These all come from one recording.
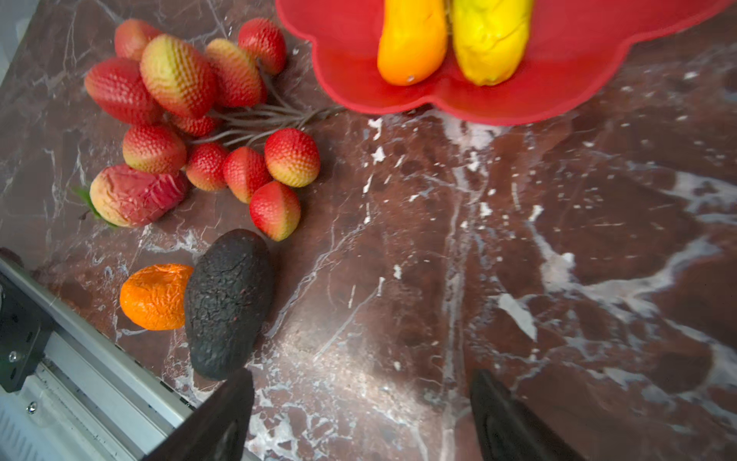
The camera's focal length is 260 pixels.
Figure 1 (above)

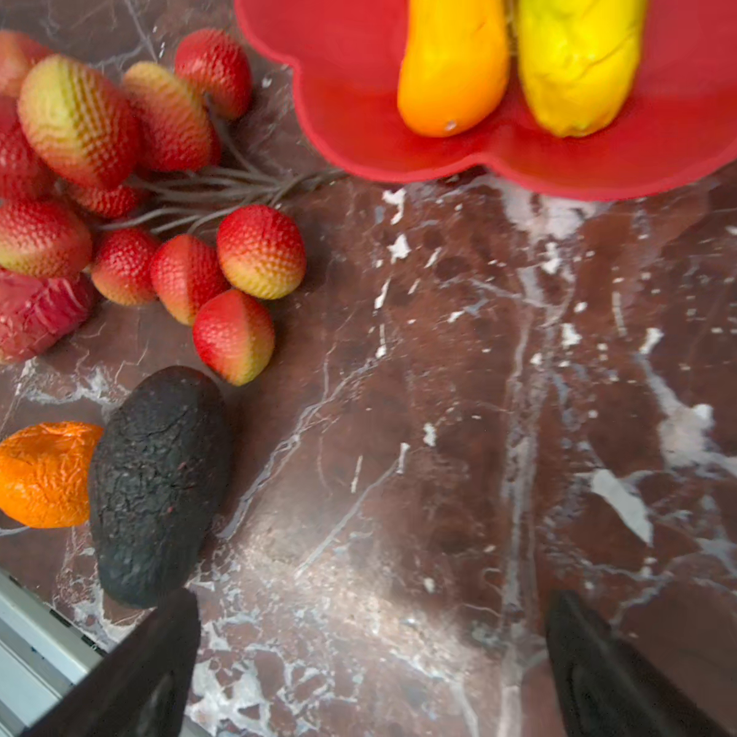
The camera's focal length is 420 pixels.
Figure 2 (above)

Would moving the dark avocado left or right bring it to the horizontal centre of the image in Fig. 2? Right
